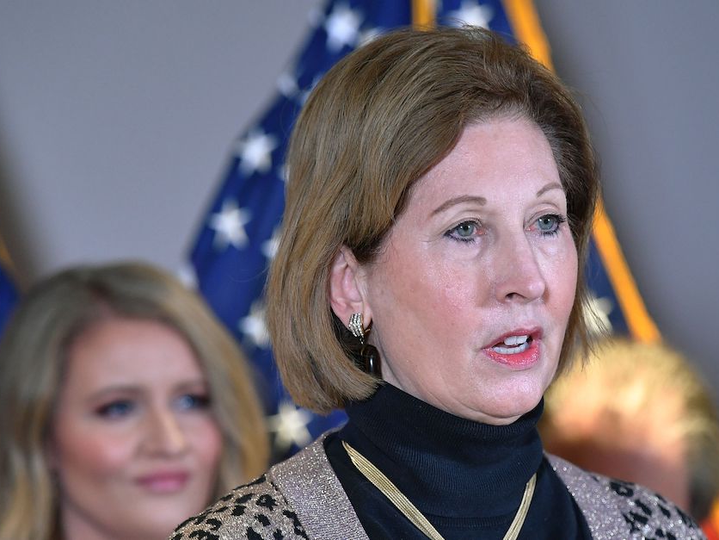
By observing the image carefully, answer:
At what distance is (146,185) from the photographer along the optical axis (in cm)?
754

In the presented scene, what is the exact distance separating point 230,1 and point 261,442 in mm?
1706

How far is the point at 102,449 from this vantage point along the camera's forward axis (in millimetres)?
5997

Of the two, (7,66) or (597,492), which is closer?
(597,492)

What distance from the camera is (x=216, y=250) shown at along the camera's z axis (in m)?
7.12

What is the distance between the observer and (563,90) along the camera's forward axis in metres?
3.76

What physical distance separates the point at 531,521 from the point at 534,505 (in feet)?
0.18

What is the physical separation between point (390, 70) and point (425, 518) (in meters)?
0.62

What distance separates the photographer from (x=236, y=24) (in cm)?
765

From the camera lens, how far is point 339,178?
11.2 ft

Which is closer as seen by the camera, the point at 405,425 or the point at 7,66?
the point at 405,425

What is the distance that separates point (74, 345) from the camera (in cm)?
631

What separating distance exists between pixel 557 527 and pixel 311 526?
486mm

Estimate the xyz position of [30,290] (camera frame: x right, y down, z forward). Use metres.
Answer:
(-0.86, 0.05, 6.51)

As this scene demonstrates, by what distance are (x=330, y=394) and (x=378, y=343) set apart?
0.46ft

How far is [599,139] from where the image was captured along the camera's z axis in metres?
7.75

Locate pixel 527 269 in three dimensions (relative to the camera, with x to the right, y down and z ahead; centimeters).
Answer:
(22, 0, 328)

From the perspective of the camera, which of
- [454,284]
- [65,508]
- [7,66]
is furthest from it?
[7,66]

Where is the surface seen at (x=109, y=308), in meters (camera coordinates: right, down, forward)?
(-0.64, 0.10, 6.42)

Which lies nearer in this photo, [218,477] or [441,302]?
[441,302]

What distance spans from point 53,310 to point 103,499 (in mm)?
583

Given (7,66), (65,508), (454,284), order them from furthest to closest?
(7,66), (65,508), (454,284)

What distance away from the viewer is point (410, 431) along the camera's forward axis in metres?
3.49
